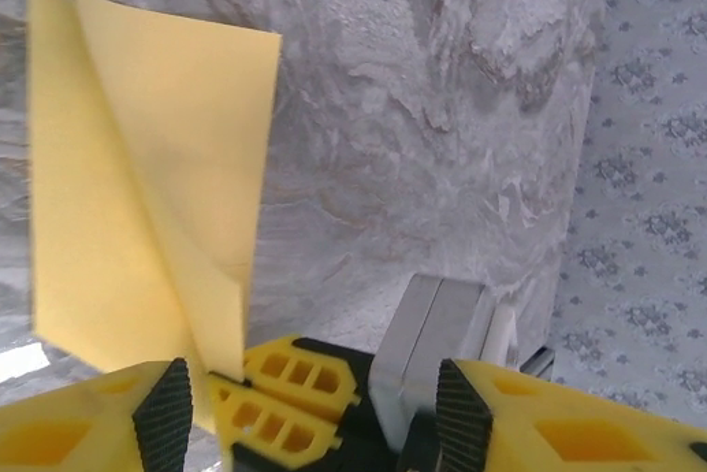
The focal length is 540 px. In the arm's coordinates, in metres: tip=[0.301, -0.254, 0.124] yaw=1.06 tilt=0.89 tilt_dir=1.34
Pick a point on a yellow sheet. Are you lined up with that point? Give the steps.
Yellow sheet: at (152, 103)
Spot straight below the gripper: (33, 248)
Gap right in the picture: about 0.043 m
Gap up in the picture: about 0.042 m
Picture right, in the arm's axes = (cos(yaw), sin(yaw)) = (cos(1.06), sin(1.06)) = (0.489, 0.872)
Picture up, in the arm's axes = (-sin(yaw), cos(yaw)) = (-0.872, 0.489)
Move = gap right * picture right + gap up * picture up = 0.043 * (0.489, 0.872) + 0.042 * (-0.872, 0.489) = (-0.016, 0.058) m
Goal = tip + move = (0.301, -0.254) + (-0.016, 0.058) = (0.285, -0.196) m
Distance to move = sqrt((-0.016)^2 + 0.058^2) = 0.060 m
Lined up (within 0.02 m)? 0.060 >= 0.02, so no
